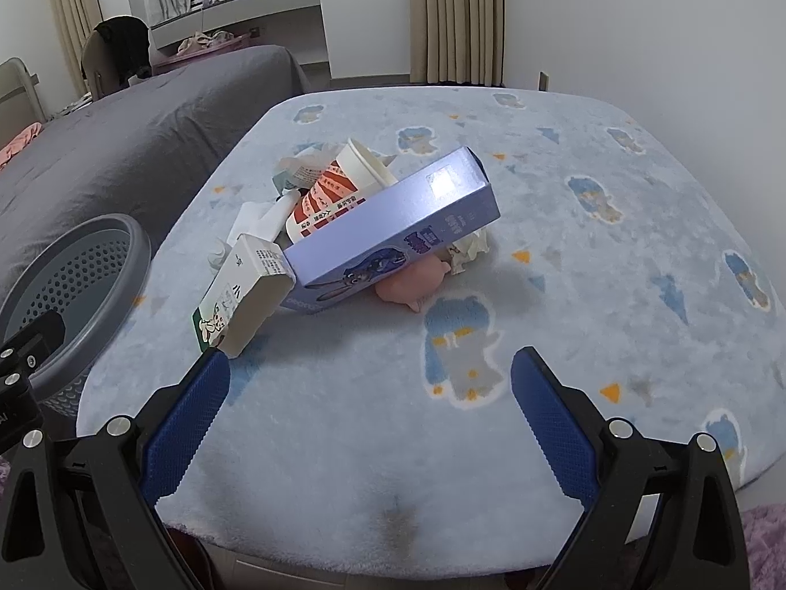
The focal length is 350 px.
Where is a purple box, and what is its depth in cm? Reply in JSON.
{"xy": [446, 201], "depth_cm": 18.3}
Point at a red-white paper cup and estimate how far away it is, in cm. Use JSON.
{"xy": [354, 175], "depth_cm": 22.8}
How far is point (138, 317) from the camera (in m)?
0.259
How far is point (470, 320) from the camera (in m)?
0.235
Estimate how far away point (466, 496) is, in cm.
15.2
